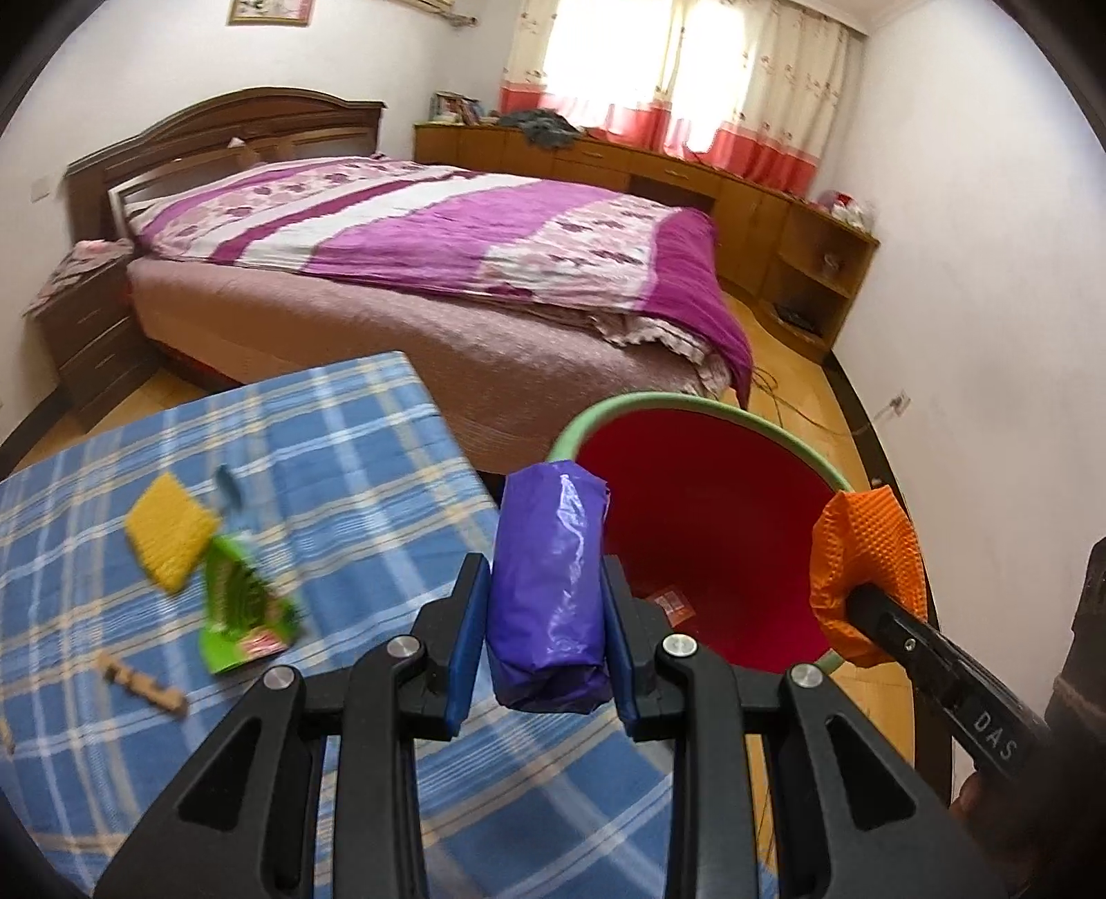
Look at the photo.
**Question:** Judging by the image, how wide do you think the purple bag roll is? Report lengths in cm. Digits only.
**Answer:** 2.8

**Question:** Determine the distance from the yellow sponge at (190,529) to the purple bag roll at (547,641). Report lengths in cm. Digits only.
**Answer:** 24.1

